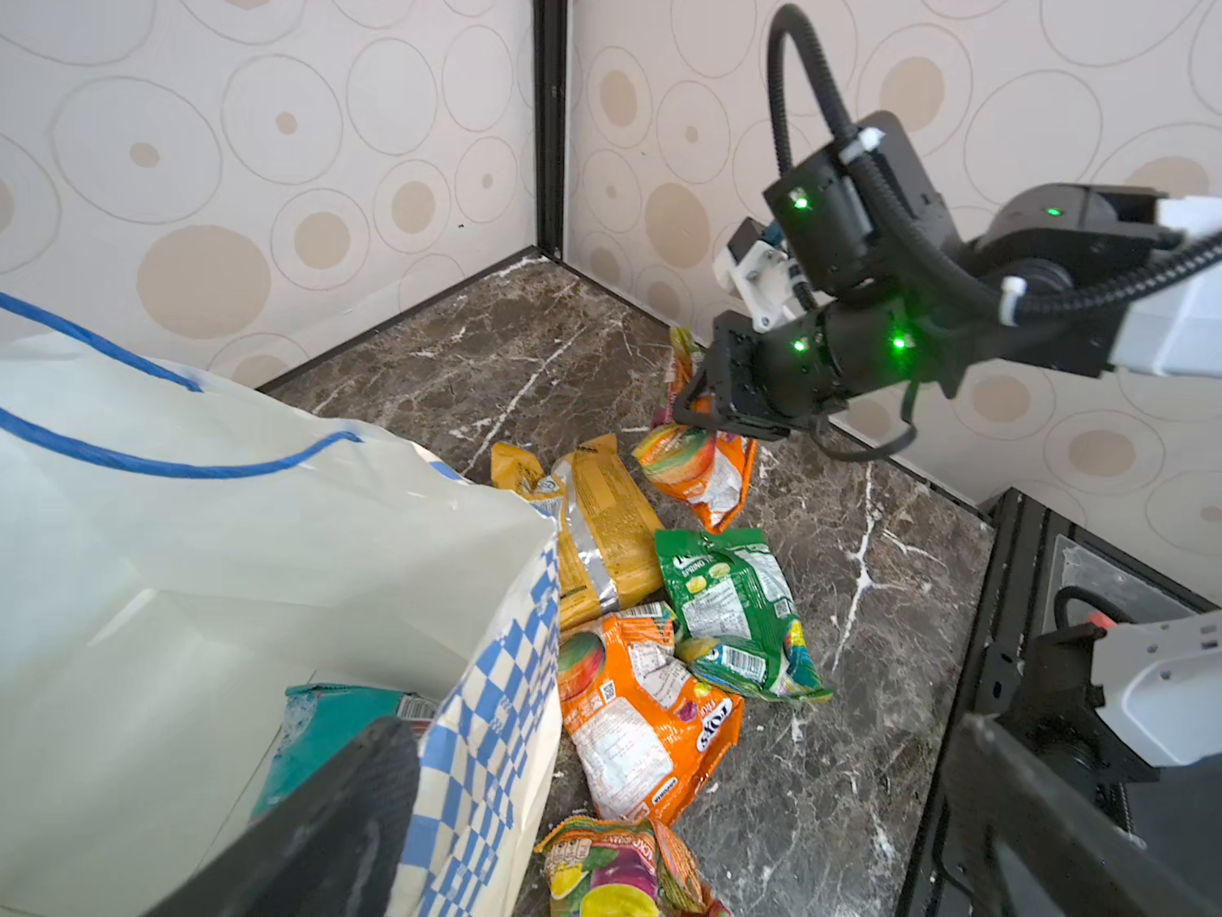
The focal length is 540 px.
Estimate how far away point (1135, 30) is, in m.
0.41
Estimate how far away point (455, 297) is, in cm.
70.8
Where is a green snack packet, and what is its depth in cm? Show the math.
Position in the image: (740, 628)
Edges: (696, 531), (765, 699)
Apparent span = sqrt((765 - 696)**2 + (699 - 531)**2) = 182 px
True span ~ 14.3 cm
Depth = focal length * true span / apparent span = 540 * 14.3 / 182 = 42.4 cm
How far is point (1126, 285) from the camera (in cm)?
20.6
